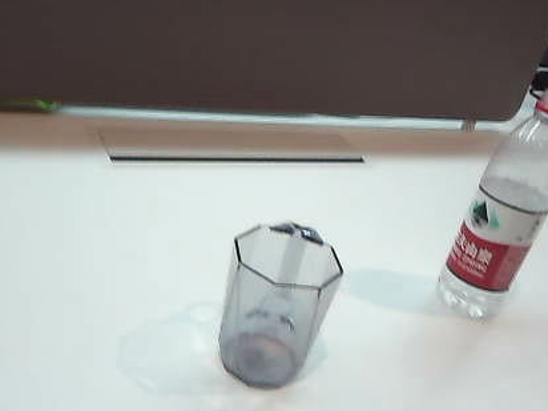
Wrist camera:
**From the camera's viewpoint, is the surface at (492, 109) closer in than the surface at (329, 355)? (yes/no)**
No.

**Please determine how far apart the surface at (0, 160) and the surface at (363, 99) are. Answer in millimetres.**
About 576 millimeters.

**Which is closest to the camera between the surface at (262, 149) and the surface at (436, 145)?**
Pretty sure it's the surface at (262, 149).

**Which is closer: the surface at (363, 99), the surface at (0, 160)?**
The surface at (0, 160) sits closer.

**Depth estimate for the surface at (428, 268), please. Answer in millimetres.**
That's 670 millimeters.

